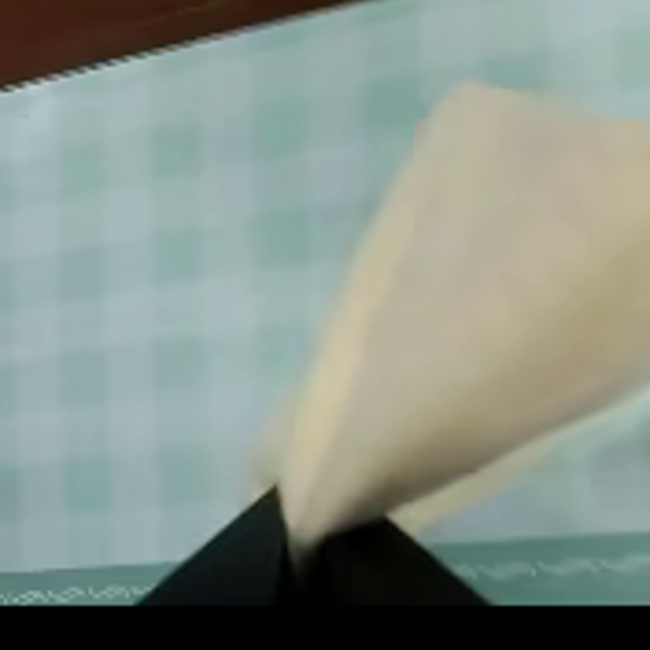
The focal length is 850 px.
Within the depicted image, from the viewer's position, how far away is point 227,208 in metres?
0.607

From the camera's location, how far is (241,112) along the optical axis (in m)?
0.612

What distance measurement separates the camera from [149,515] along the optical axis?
599 mm

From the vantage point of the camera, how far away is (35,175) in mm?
661

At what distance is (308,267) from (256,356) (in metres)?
0.071

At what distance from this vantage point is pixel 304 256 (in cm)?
58.4

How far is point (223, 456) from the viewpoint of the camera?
1.923 feet

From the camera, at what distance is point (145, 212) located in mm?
627

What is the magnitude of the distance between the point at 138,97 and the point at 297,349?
233 millimetres

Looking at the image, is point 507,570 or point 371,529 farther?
point 507,570

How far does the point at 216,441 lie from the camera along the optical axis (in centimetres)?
58.9

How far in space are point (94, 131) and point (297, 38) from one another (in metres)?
0.172

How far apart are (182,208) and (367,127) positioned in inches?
5.77

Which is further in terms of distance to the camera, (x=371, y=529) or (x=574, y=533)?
(x=574, y=533)

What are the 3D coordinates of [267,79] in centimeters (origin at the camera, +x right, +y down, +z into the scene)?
(-4.1, -17.6, 60.8)

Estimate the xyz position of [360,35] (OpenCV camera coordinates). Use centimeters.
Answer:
(2.4, -20.1, 59.0)

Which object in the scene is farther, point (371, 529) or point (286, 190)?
point (286, 190)

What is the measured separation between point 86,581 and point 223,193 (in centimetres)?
29.9

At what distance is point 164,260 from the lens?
0.617m

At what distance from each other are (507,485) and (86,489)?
11.94 inches

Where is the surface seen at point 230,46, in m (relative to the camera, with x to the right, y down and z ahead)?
(-0.069, -0.204, 0.622)
